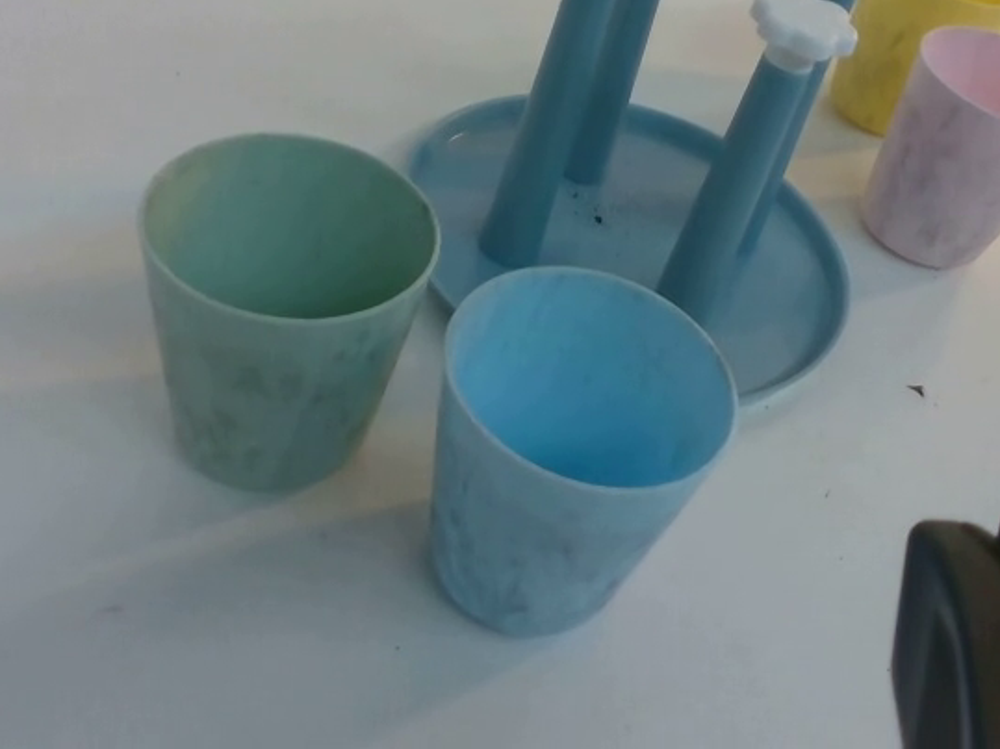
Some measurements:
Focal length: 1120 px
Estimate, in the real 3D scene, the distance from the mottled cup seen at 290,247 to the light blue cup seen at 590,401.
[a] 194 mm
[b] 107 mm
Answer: b
